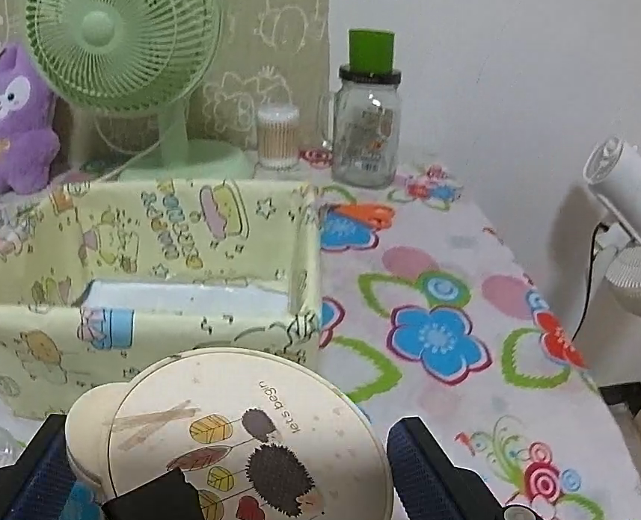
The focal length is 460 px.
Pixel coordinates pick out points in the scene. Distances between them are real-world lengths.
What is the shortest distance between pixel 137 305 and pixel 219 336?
0.545 ft

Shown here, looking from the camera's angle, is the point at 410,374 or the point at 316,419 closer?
the point at 316,419

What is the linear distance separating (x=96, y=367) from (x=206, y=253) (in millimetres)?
149

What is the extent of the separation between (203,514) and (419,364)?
0.829 feet

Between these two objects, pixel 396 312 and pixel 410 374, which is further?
pixel 396 312

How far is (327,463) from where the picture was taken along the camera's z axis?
10.7 centimetres

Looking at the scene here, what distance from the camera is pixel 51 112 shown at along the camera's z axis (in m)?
0.534

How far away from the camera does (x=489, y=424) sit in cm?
27.5

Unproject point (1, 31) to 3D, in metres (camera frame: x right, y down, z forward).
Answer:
(-0.449, -0.361, 0.503)

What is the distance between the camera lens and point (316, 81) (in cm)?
63.1

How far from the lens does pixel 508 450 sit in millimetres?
258

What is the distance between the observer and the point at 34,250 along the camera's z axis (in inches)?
10.80

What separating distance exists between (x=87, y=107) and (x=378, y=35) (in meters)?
0.329

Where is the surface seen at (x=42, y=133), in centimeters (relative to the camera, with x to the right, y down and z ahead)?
(-36.5, -18.2, 52.3)

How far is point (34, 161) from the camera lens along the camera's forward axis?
0.523 metres

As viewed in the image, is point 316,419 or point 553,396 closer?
point 316,419

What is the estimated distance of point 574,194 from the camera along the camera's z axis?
773 millimetres

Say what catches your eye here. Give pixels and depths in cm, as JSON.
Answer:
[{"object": "yellow cartoon-print fabric bin", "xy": [59, 341], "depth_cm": 19.9}]
